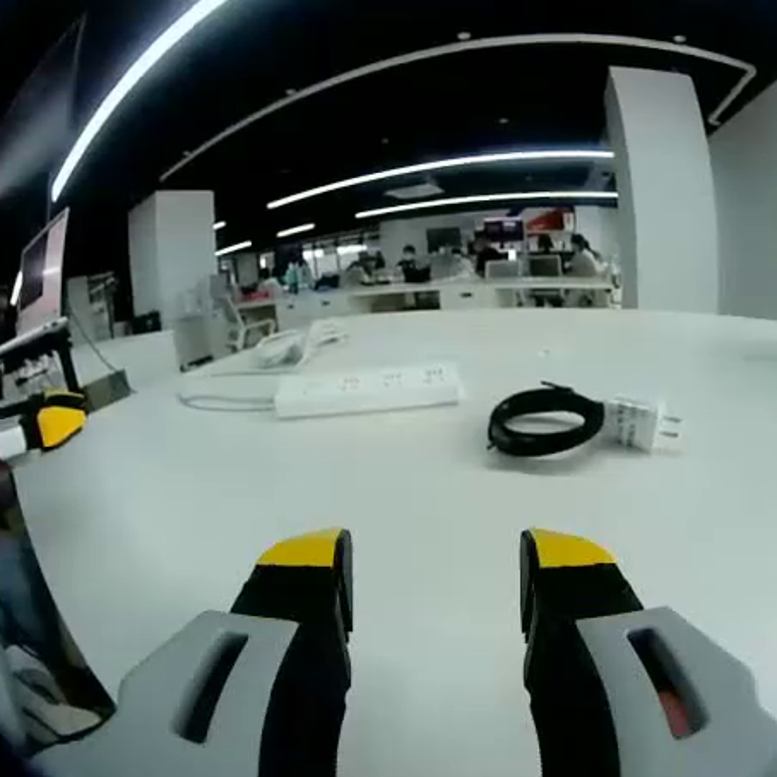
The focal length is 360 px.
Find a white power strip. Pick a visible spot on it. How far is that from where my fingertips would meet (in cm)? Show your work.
Where the fingertips would meet: pixel (466, 525), depth: about 12.8 cm
White power strip: pixel (423, 385), depth: about 37.5 cm
Ahead = object depth - fingertip depth = 37.5 - 12.8 = 24.7 cm
Right of the fingertips: about -2.5 cm
Down from the fingertips: about -4.7 cm
Distance = sqrt(ahead^2 + right^2 + down^2) = sqrt(24.7^2 + (-2.5)^2 + (-4.7)^2) = 25.3 cm
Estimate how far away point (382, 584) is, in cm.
15.1
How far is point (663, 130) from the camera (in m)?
1.944
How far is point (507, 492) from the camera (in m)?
0.224
